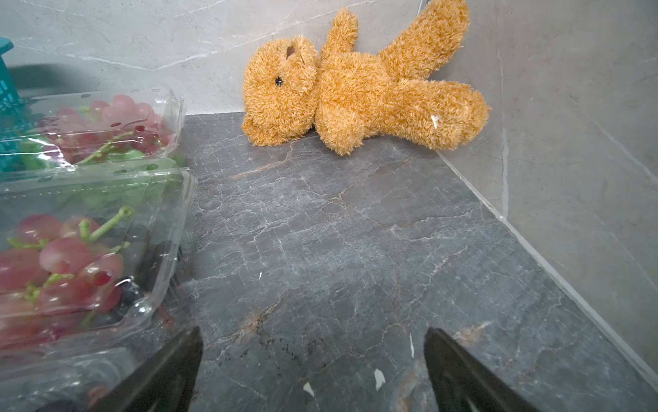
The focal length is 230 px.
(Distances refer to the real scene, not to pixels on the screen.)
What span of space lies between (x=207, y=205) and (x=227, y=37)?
0.247 metres

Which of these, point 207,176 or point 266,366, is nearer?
point 266,366

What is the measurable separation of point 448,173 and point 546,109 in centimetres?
11.7

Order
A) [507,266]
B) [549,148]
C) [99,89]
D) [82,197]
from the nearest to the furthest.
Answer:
[82,197] → [507,266] → [549,148] → [99,89]

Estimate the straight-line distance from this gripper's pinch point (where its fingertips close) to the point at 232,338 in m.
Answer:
0.102

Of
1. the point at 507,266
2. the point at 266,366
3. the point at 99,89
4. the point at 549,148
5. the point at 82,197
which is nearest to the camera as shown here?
the point at 266,366

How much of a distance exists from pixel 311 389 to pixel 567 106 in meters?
0.360

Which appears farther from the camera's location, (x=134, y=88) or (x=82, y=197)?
(x=134, y=88)

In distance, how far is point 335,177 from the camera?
0.959ft

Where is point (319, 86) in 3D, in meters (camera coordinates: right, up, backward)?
(0.004, 0.146, -0.302)

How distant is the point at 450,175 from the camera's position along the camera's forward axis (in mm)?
308

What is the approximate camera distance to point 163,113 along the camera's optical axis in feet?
0.785

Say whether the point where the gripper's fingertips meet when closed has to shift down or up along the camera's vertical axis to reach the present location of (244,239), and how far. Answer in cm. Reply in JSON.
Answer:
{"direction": "up", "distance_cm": 2.1}

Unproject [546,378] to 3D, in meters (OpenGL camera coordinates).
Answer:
(0.161, -0.113, -0.162)

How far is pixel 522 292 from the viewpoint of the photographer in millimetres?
205

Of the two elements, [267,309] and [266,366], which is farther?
[267,309]

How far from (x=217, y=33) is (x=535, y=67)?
41.5 centimetres

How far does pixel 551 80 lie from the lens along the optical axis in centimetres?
25.9

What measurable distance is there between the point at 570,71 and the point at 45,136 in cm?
50.5

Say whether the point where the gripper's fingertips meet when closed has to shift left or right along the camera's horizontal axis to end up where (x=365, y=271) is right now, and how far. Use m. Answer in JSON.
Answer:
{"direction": "right", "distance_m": 0.044}

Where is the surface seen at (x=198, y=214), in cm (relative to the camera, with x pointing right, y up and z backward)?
(-12.3, -0.8, -24.2)

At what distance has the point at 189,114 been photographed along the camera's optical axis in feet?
1.260

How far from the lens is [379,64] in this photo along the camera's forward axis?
0.988 ft

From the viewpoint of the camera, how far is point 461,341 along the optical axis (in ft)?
0.572

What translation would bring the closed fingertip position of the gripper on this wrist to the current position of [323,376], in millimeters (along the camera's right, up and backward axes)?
(4, -56, -60)

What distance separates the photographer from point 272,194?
26.6 cm
